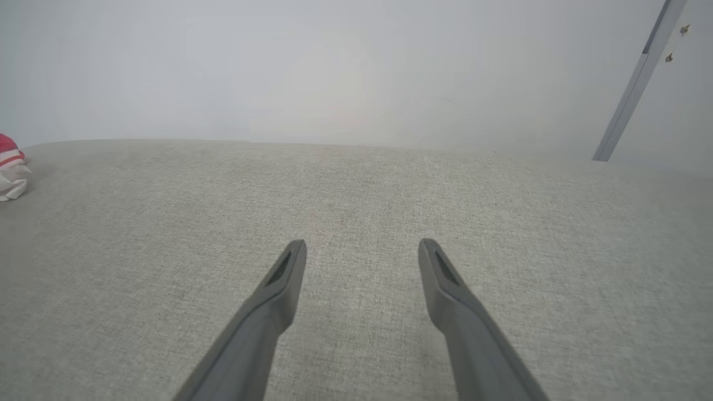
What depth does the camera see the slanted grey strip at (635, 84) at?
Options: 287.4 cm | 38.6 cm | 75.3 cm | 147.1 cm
38.6 cm
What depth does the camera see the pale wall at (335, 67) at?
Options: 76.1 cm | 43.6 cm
43.6 cm
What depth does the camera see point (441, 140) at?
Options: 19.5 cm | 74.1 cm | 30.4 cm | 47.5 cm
47.5 cm
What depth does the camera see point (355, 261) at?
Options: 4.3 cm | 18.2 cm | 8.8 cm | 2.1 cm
18.2 cm
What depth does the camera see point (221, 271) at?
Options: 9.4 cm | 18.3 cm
18.3 cm
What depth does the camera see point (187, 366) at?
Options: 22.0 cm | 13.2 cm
13.2 cm
